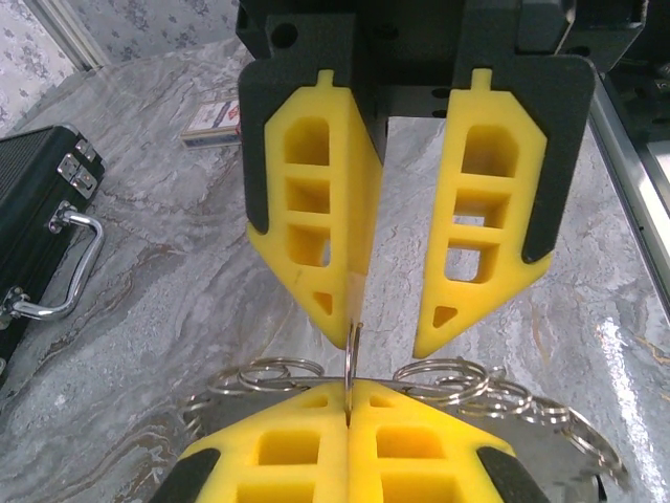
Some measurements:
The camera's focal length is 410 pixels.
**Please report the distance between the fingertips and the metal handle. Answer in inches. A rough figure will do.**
13in

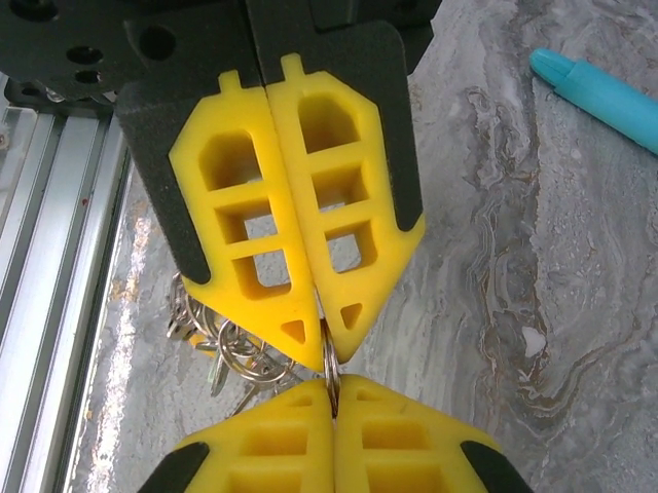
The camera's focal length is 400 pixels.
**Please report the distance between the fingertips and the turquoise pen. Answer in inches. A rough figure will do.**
15in

